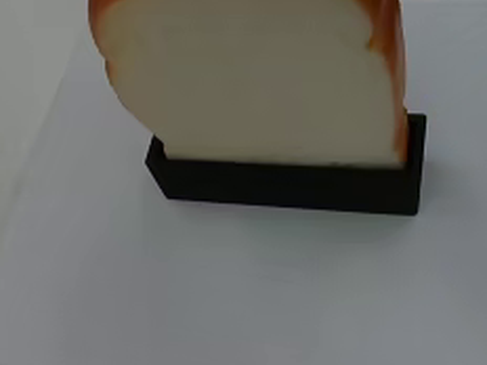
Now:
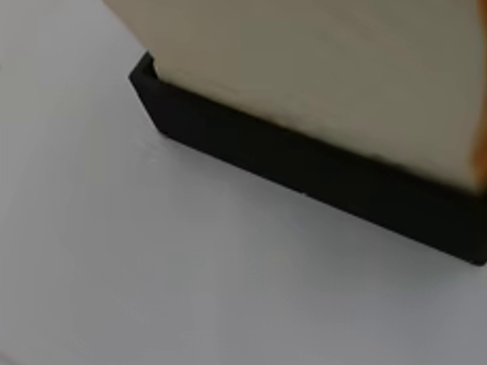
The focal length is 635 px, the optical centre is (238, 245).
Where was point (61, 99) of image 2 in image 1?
[31, 205]
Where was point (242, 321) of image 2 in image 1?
[252, 321]
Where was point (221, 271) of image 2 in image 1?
[221, 291]
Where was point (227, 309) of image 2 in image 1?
[237, 316]
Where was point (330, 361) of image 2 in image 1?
[328, 325]
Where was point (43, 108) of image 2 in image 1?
[17, 217]
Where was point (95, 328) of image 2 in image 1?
out of view
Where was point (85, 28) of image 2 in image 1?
[27, 144]
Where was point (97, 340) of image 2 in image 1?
out of view
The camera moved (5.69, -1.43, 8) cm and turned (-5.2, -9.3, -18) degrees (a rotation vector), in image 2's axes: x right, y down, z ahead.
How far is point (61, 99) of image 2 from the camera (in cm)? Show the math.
In image 1: (31, 205)
Lens distortion: small
Corrected for the turn = (31, 205) rotated by (5.2, 9.3, 18) degrees = (167, 105)
Parallax in x = 167 - 61 = 106 px
Pixels from centre = 167 - 238 = -71 px
Depth = (focal length × move right - pixels from centre × move ahead) / parallax = (635 × 5.69 - (-71) × 8) / 106 = (3613.15 - (-568)) / 106 = 4181.15 / 106 = 39.4 cm
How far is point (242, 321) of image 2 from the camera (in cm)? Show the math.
In image 1: (252, 321)
Lens distortion: small
Corrected for the turn = (252, 321) rotated by (5.2, 9.3, 18) degrees = (339, 281)
Parallax in x = 339 - 242 = 97 px
Pixels from centre = 339 - 238 = 101 px
Depth = (focal length × move right - pixels from centre × move ahead) / parallax = (635 × 5.69 - 101 × 8) / 97 = (3613.15 - 808) / 97 = 2805.15 / 97 = 28.9 cm
